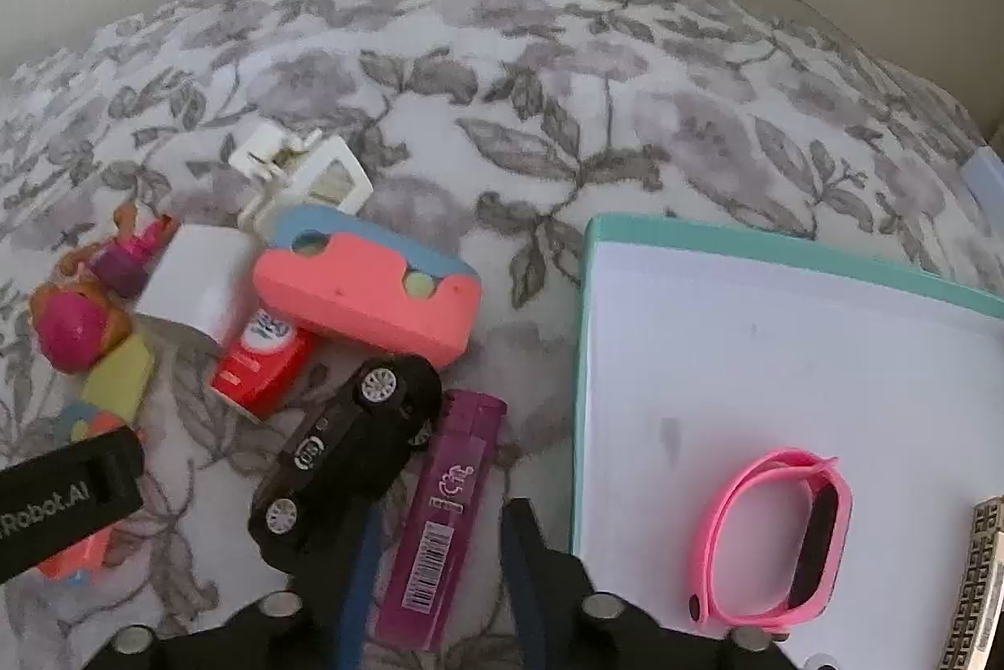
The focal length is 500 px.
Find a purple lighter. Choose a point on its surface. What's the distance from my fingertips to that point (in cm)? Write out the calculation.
Where the fingertips would meet: at (439, 517), depth ≈ 12.9 cm
Purple lighter: at (443, 523), depth ≈ 14.1 cm
Forward = object depth - fingertip depth = 14.1 - 12.9 = 1.2 cm
Right of the fingertips ≈ 0.1 cm
Down from the fingertips ≈ 0.5 cm
Total distance = √(forward² + right² + down²) = √(1.2² + 0.1² + 0.5²) = 1.3 cm
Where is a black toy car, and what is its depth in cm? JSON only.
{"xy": [346, 457], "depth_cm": 13.4}
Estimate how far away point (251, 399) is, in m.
0.15
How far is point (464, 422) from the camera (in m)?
0.15
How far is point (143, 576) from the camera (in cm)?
15.3
